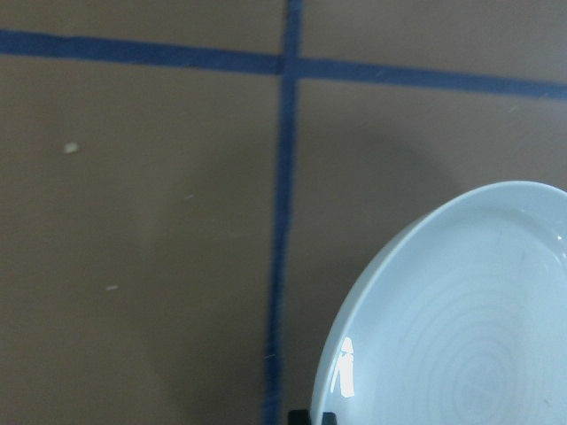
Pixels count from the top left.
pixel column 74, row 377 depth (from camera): 0.190 metres
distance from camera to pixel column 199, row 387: 0.209 metres
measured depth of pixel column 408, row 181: 0.236 metres
